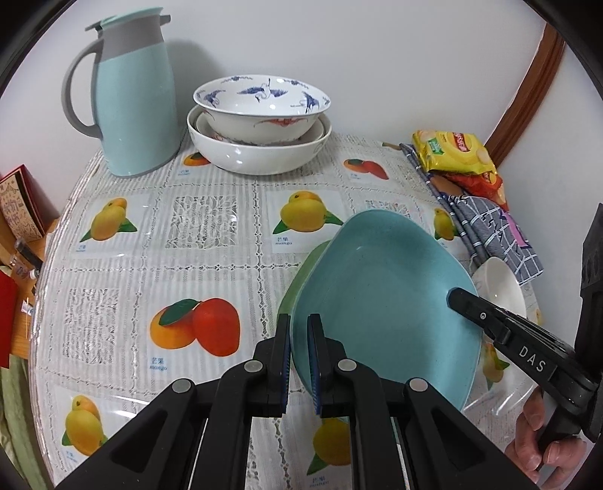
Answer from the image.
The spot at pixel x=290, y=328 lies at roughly 10.4 cm from the camera.
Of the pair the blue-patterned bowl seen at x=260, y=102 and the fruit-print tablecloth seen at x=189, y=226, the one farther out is the blue-patterned bowl.
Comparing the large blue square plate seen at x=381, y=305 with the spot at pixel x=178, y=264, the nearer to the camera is the large blue square plate seen at x=381, y=305.
